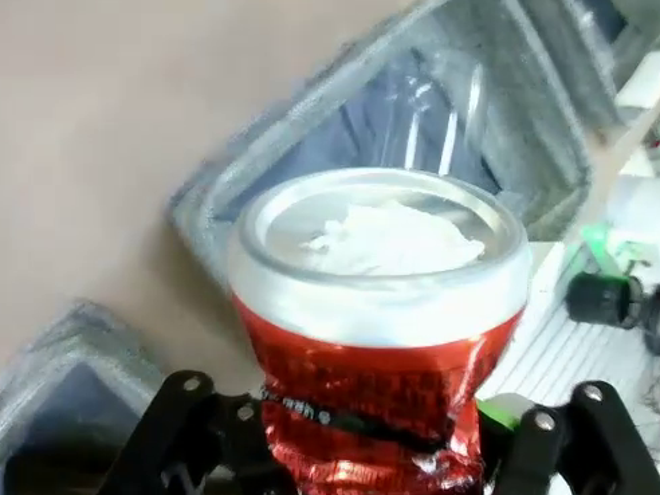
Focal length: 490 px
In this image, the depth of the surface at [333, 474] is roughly 3.6 in.
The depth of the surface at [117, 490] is 3.2 in.
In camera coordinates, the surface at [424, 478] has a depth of 3.5 in.
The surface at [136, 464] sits 3.5 in from the camera.
